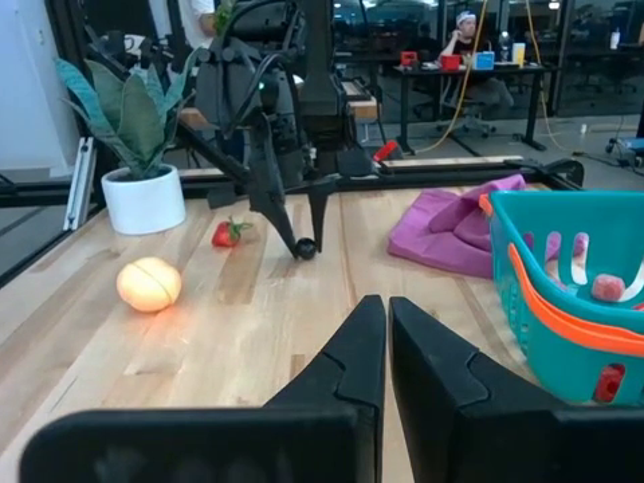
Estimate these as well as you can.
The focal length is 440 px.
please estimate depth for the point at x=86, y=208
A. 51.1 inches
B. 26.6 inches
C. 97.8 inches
B. 26.6 inches
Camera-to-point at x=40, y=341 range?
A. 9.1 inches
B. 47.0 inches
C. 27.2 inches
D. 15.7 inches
D. 15.7 inches
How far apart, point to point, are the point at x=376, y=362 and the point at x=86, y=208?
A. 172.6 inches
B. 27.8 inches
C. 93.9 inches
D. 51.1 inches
B. 27.8 inches
